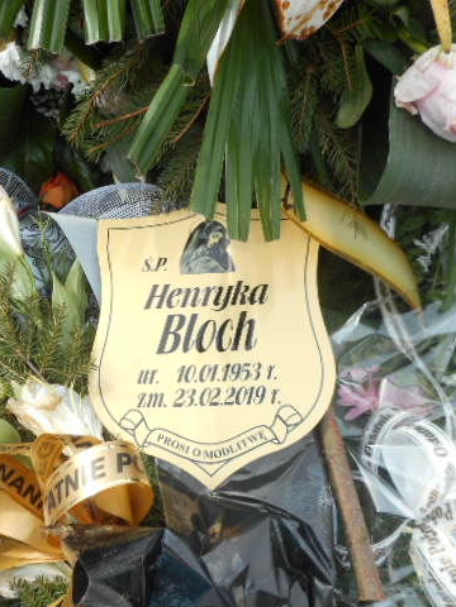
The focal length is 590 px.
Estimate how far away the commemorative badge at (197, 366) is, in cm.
50.0
